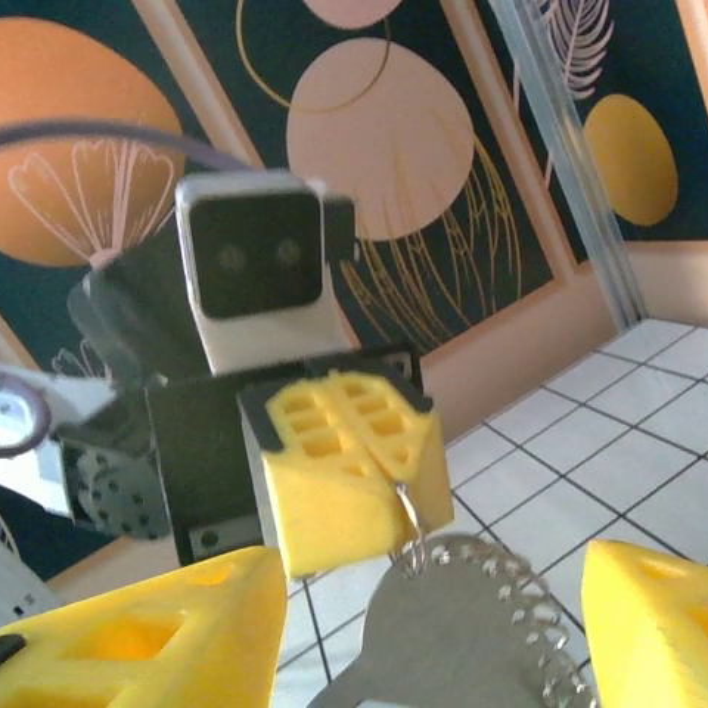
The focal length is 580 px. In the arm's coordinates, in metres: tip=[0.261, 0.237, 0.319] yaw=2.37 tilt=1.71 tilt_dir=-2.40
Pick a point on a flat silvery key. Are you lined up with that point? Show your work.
Flat silvery key: at (457, 642)
Going straight down, the gripper lands: below the image
Gap right in the image ≈ -0.013 m
Gap up in the image ≈ 0.032 m
Image right, in the arm's axes = (cos(yaw), sin(yaw)) = (cos(2.37), sin(2.37)) = (-0.717, 0.697)
Image up, in the arm's axes = (-sin(yaw), cos(yaw)) = (-0.697, -0.717)
Move = gap right × image right + gap up × image up = -0.013 × (-0.717, 0.697) + 0.032 × (-0.697, -0.717) = (-0.013, -0.032) m
Target = tip + move = (0.261, 0.237) + (-0.013, -0.032) = (0.248, 0.205) m
Distance to move = √((-0.013)² + (-0.032)²) = 0.035 m
Lined up (within 0.02 m)? 0.035 ≥ 0.02, so no
